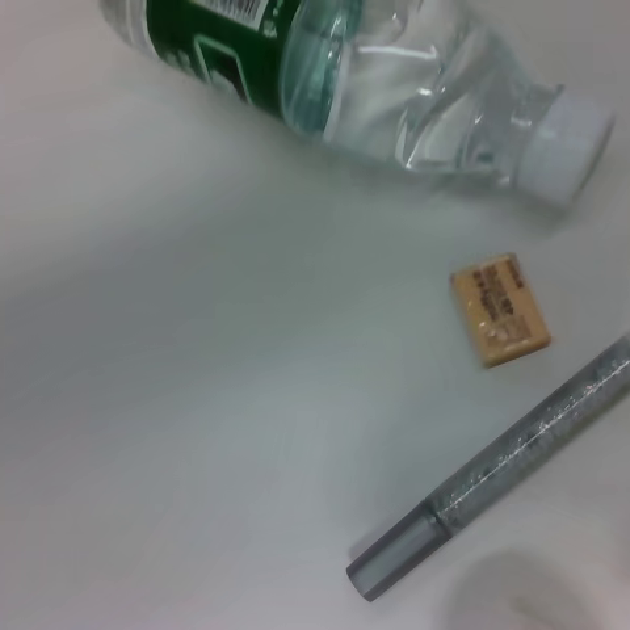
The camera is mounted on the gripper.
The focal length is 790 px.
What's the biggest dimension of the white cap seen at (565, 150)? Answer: I'd say 0.032 meters.
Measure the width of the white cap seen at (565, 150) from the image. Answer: Best guess: 0.020 meters.
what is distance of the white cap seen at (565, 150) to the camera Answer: It's 0.242 meters away.
